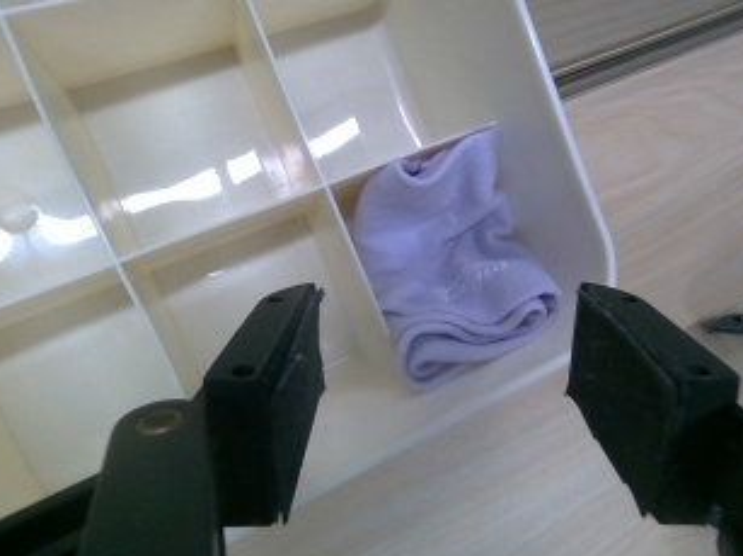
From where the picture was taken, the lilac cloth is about seventeen centimetres away.
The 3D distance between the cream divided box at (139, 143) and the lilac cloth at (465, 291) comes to twelve centimetres.
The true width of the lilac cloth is five centimetres.
